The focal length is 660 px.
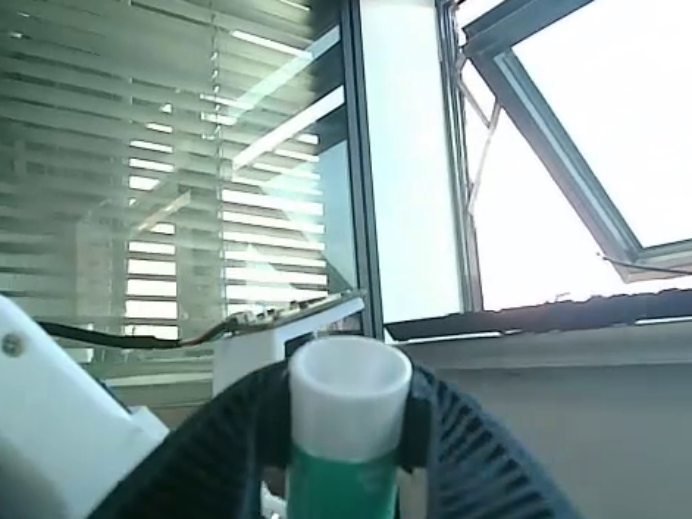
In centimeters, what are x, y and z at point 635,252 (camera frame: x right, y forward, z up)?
(48.7, 109.2, 1.2)

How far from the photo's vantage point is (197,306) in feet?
2.501

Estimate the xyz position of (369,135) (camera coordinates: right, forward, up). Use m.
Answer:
(0.032, 0.881, 0.165)

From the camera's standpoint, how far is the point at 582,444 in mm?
578

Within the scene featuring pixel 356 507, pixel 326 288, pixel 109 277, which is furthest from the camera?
pixel 326 288

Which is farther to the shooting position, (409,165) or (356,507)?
(409,165)

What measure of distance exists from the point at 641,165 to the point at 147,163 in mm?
722

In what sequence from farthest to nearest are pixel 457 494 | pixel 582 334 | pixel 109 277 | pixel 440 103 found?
pixel 440 103 → pixel 109 277 → pixel 582 334 → pixel 457 494

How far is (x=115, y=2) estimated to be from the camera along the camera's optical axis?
2.484 feet

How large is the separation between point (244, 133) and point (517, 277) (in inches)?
18.41

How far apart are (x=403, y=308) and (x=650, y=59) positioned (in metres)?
0.480

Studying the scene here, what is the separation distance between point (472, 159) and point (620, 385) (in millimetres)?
513

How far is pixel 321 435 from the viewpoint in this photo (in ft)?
0.372

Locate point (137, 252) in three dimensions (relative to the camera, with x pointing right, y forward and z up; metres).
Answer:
(-0.226, 0.733, 0.008)

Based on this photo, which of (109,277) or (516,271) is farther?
(516,271)

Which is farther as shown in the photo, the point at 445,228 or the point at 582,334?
the point at 445,228

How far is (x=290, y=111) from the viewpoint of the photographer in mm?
872

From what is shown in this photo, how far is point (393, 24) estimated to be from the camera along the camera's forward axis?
942 millimetres

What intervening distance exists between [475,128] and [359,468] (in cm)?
94.1

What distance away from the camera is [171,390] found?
73.2 centimetres

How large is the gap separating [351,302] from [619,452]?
0.430 meters

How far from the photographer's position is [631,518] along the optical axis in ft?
1.763

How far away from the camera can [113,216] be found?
0.724 meters
